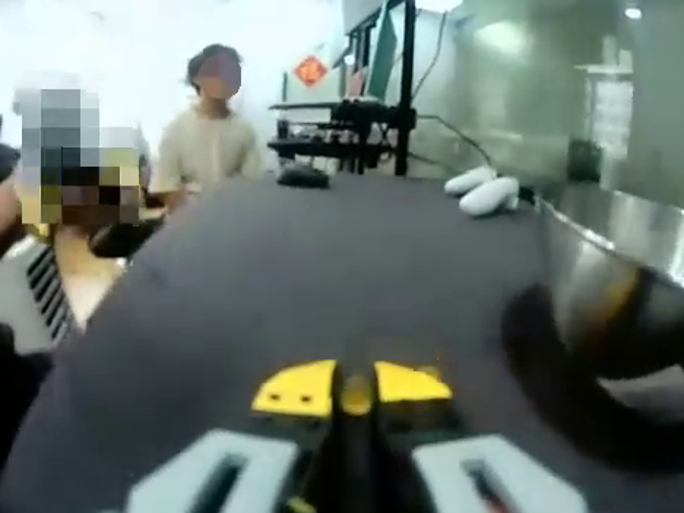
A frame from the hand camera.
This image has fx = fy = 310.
Please determine whether the small orange QQ candy @ x=354, y=392 is closer to the camera than the dark table @ x=271, y=278. yep
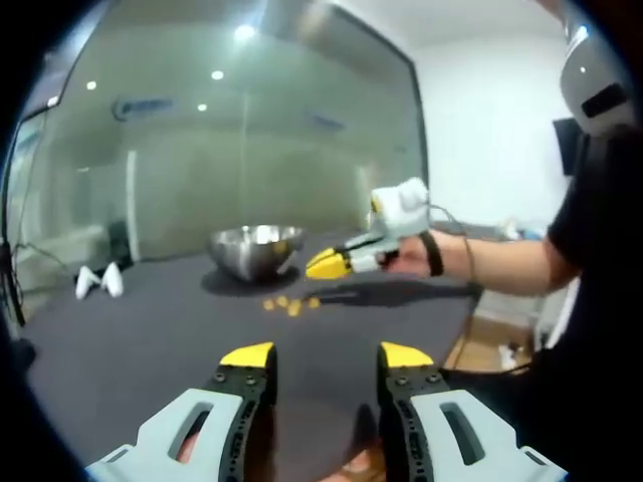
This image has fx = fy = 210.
Please determine whether pixel x=440, y=192 is closer to the camera than the stainless steel bowl @ x=255, y=249. nope
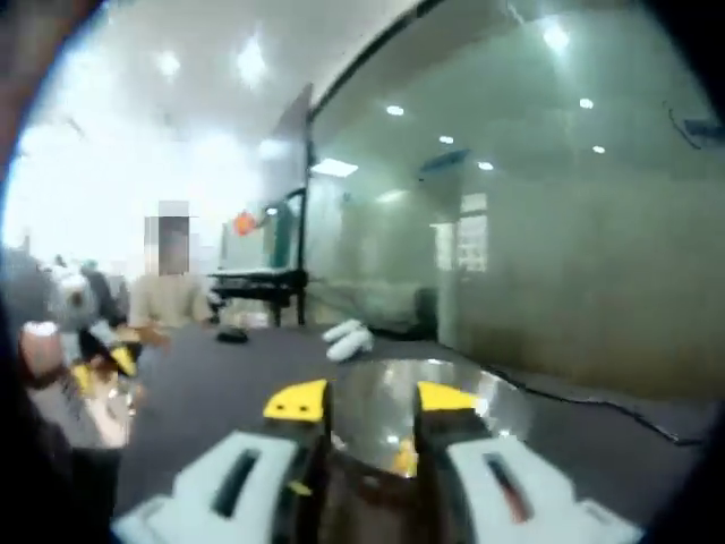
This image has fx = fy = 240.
Please determine whether pixel x=290, y=413 is closer to the camera than the bowl @ x=499, y=406. yep
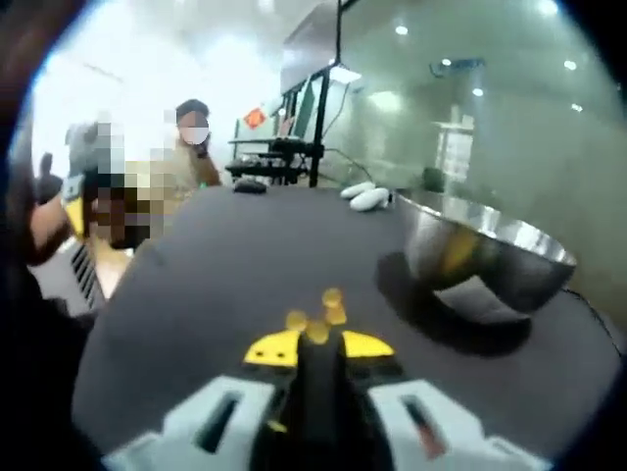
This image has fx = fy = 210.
Please determine whether the steel bowl @ x=480, y=260 is closer to the camera than pixel x=196, y=274. yep
